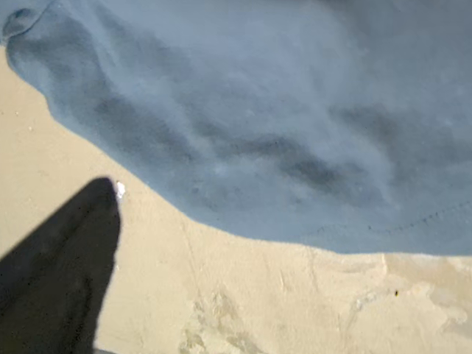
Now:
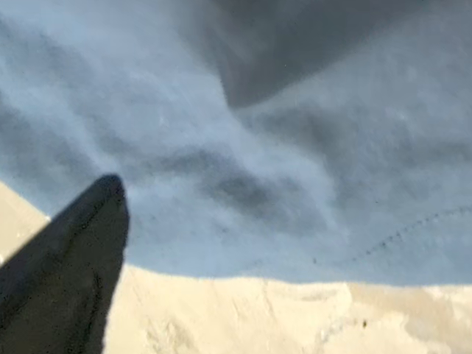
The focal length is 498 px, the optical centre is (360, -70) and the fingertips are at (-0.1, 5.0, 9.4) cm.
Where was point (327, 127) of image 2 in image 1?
[391, 125]
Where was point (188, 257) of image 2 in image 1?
[265, 222]
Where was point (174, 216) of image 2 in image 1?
[256, 188]
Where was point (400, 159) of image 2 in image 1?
[444, 155]
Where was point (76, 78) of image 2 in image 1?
[179, 74]
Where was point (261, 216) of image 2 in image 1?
[330, 190]
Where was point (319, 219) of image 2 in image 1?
[378, 195]
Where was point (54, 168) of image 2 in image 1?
[155, 145]
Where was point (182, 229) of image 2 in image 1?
[262, 199]
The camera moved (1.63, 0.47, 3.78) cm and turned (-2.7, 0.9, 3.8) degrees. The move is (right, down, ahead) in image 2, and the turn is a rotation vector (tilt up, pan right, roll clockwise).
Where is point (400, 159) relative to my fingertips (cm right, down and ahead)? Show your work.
In image 1: (444, 155)
Lens distortion: small
With the camera's turn undone = (444, 155) rotated by (2.7, -0.9, -3.8) degrees = (448, 121)
Disparity in x = 448 - 400 = 48 px
Pixels from centre = 448 - 360 = 88 px
Depth = (focal length × move right - pixels from centre × move ahead) / disparity = (498 × 1.63 - 88 × 3.78) / 48 = (811.74 - 332.64) / 48 = 479.1 / 48 = 10.0 cm
Right of the camera ≈ 0.8 cm
Down from the camera ≈ 4.3 cm
From the fingertips = (right, down, depth) - fingertips = (0.8, 4.3, 10.0) - (-0.1, 5.0, 9.4) = (0.9, -0.7, 0.6) cm
Is that point where the fingertips would close? maybe
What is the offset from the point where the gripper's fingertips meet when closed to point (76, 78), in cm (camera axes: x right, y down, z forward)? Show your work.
In image 1: (179, 74)
Lens distortion: small
With the camera's turn undone = (179, 74) rotated by (2.7, -0.9, -3.8) degrees = (182, 61)
Disparity in x = 182 - 76 = 106 px
Pixels from centre = 182 - 360 = -178 px
Depth = (focal length × move right - pixels from centre × move ahead) / disparity = (498 × 1.63 - (-178) × 3.78) / 106 = (811.74 - (-672.84)) / 106 = 1484.58 / 106 = 14.0 cm
Right of the camera ≈ -8.0 cm
Down from the camera ≈ 3.9 cm
From the fingertips = (right, down, depth) - fingertips = (-8.0, 3.9, 14.0) - (-0.1, 5.0, 9.4) = (-7.9, -1.1, 4.6) cm
Is that point where the fingertips would close? no
